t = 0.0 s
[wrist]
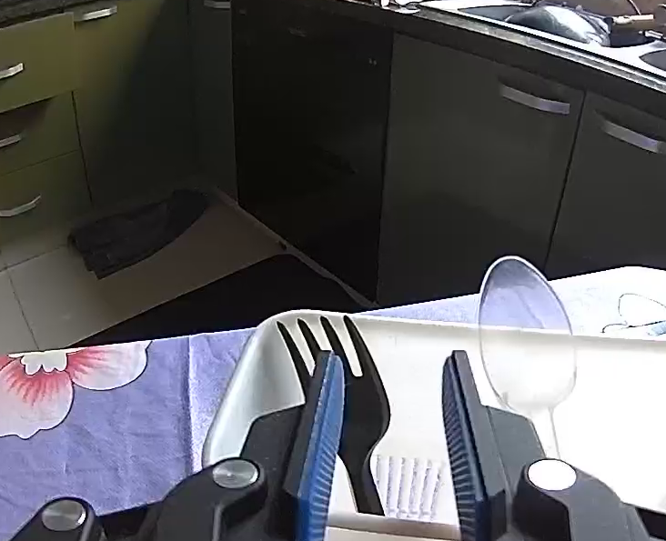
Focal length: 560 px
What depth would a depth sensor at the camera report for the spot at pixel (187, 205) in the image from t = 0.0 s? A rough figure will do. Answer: Around 6ft.
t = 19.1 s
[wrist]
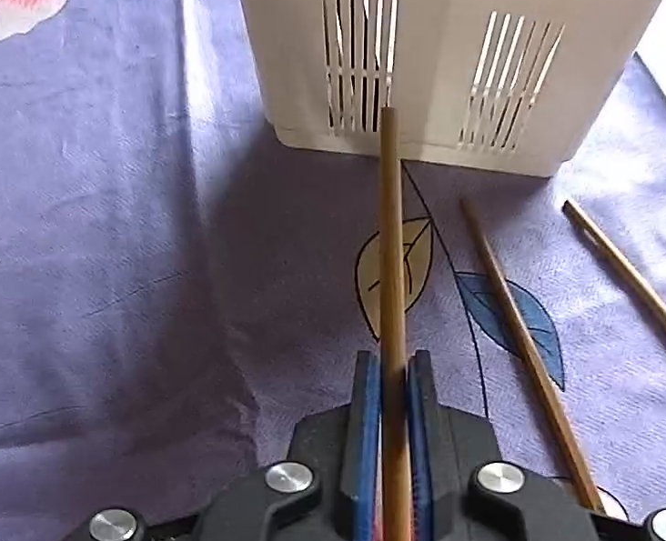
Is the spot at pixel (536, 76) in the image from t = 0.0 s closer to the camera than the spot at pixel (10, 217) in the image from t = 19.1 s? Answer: No.
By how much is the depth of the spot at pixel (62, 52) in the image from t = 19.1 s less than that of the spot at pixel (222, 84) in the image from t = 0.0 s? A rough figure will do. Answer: 4ft.
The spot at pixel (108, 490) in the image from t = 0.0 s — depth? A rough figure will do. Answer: Around 1ft.
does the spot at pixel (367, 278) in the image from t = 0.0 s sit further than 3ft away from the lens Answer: Yes.
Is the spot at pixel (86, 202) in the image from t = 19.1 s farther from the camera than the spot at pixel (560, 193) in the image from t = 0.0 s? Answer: No.
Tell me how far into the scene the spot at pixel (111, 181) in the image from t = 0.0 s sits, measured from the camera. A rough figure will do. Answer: Around 6ft.
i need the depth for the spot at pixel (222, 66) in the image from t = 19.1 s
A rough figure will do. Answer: Around 1ft.
